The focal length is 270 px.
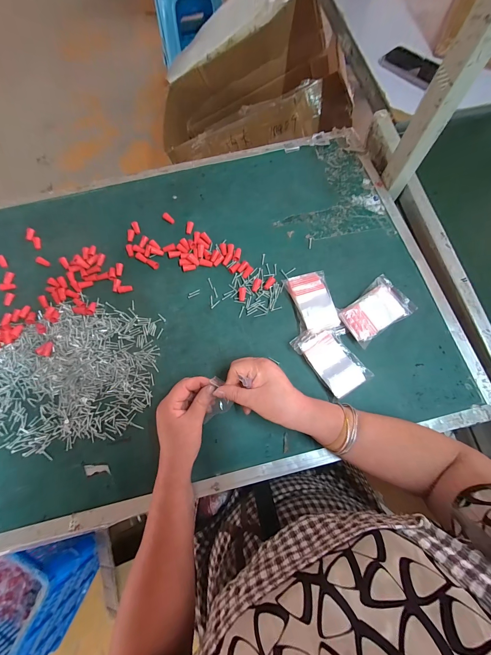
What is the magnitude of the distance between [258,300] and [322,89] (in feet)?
2.691

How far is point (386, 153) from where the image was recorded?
54.2cm

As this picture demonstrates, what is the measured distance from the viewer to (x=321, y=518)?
0.286m

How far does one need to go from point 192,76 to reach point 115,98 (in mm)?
1157

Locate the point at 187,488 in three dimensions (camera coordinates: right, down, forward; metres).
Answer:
(-0.072, 0.200, 0.333)

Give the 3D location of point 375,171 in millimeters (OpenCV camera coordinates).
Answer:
(261, -312, 537)

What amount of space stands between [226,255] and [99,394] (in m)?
0.307

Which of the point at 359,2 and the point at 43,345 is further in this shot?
the point at 359,2

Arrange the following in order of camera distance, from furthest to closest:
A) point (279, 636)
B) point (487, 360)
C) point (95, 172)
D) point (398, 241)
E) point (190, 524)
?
point (95, 172) > point (398, 241) > point (487, 360) > point (190, 524) > point (279, 636)

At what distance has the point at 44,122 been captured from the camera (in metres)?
1.687

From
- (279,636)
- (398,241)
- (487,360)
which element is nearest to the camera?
(279,636)

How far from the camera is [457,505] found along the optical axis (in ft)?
0.889

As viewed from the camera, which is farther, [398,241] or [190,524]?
[398,241]

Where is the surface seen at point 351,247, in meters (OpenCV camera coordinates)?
(0.191, -0.144, 0.481)

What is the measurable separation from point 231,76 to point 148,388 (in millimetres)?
1273

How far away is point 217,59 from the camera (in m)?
1.020

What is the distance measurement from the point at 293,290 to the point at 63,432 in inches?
16.24

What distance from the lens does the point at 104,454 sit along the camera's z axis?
0.389 m

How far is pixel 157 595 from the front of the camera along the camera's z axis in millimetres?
287

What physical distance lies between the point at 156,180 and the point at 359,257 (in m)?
0.428

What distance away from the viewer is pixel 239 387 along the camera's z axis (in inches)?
13.61

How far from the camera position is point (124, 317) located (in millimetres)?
453

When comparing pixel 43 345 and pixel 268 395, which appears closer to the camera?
pixel 268 395
